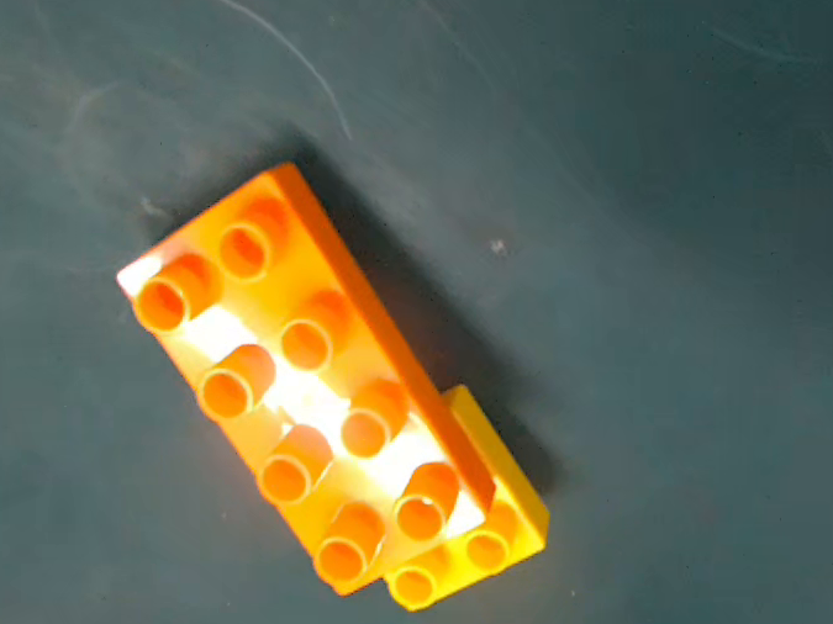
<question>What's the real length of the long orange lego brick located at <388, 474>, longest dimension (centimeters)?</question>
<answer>7.6 cm</answer>
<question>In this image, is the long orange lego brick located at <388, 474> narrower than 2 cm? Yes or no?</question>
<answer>No</answer>
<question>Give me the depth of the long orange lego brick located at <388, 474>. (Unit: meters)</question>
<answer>0.138 m</answer>
